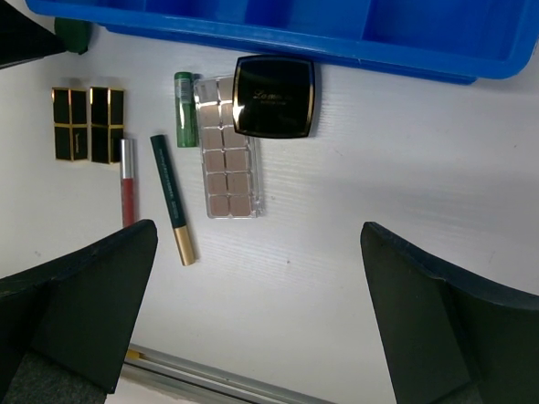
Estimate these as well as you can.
<question>How far are the gripper fingertips from the red pencil @ (128, 194)?
1: 10.5 cm 2: 16.3 cm 3: 25.5 cm</question>
<answer>3</answer>
<question>How far is the black square compact @ (274, 97) displaced sideways from the gripper fingers?</question>
<answer>right 0.7 cm</answer>
<question>Would you say the metal rail @ (208, 376) is left or right of the gripper?
1: right 2: left</question>
<answer>2</answer>
<question>tcp to the black square compact @ (274, 97) along the approach axis, how far
1: 15.7 cm 2: 4.1 cm 3: 8.1 cm</question>
<answer>1</answer>
<question>Find the depth of the metal rail @ (208, 376).
1: 23.3 cm 2: 38.6 cm</question>
<answer>2</answer>
